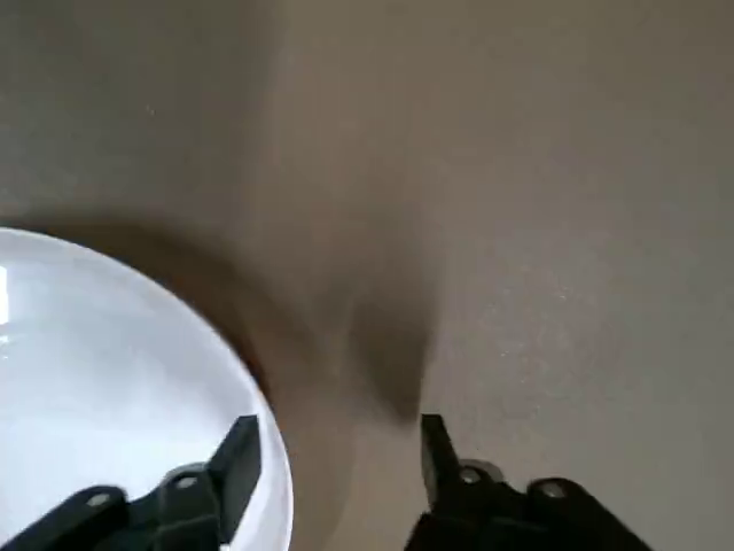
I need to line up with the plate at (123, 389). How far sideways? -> Left by 7.7 cm
